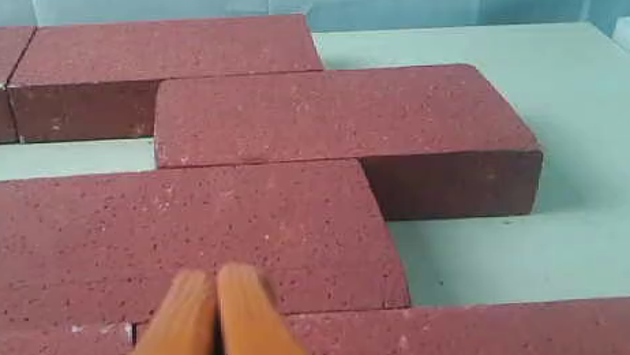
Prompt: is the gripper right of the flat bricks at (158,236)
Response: Yes

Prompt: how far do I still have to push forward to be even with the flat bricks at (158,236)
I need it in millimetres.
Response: Approximately 207 millimetres

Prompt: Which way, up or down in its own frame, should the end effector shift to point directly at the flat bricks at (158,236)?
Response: Down

